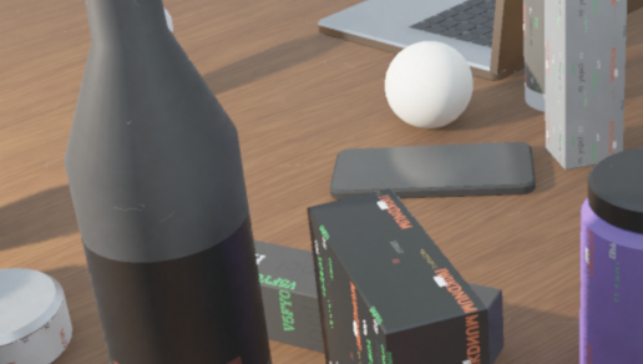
depth of the phone located at (x=435, y=171) - 32 in
depth of pixel (x=489, y=195) - 31 in
depth of the ball located at (x=429, y=85) - 34 in
